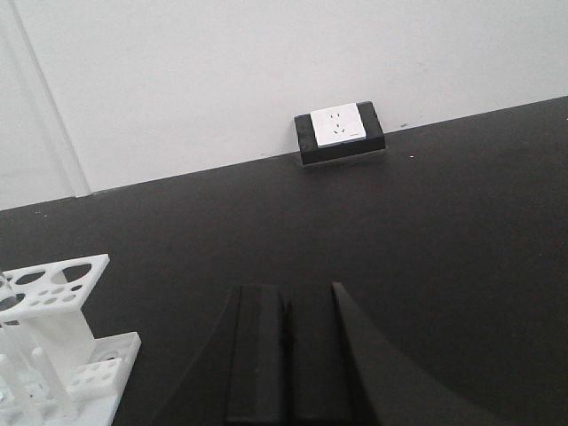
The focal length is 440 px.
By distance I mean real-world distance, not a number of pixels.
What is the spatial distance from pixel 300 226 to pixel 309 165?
0.203m

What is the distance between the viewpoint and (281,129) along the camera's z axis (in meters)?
0.835

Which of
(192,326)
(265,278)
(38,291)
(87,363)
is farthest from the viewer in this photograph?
(265,278)

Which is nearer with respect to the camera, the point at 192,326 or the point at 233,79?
the point at 192,326

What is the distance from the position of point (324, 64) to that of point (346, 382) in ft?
2.495

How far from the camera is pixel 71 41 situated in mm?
758

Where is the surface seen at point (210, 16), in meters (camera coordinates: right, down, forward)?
(-0.123, -0.312, 0.750)

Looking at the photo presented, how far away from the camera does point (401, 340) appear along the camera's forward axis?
1.113 ft

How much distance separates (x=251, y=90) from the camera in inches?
31.59

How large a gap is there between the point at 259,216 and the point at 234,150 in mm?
293

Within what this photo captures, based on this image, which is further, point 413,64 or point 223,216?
point 413,64

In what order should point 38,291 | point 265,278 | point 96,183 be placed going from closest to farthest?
point 38,291 < point 265,278 < point 96,183

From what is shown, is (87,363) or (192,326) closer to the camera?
(87,363)

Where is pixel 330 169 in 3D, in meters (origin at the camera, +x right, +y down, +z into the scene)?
(0.074, -0.047, 0.680)

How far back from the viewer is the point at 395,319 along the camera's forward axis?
0.360 m

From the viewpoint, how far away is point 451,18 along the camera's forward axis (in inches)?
29.93

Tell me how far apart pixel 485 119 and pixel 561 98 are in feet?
0.436

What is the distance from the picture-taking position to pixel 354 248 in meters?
0.466

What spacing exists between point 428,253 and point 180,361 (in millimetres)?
251

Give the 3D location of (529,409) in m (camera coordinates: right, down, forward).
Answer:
(0.149, 0.127, 0.267)

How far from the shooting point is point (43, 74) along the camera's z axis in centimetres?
77.9

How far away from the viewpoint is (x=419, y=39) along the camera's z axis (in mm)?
774

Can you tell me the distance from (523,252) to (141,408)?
1.149 feet
